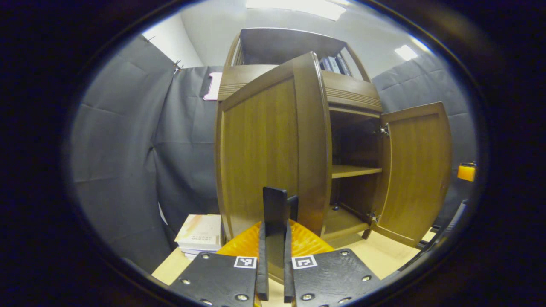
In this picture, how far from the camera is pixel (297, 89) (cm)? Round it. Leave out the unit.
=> 16
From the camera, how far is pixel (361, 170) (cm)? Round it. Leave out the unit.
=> 40
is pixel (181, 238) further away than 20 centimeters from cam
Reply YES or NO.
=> YES.
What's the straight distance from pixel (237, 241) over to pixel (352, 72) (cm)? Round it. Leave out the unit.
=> 88
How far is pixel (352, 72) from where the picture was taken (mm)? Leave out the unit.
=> 523
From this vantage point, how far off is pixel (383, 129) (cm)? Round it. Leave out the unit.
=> 37
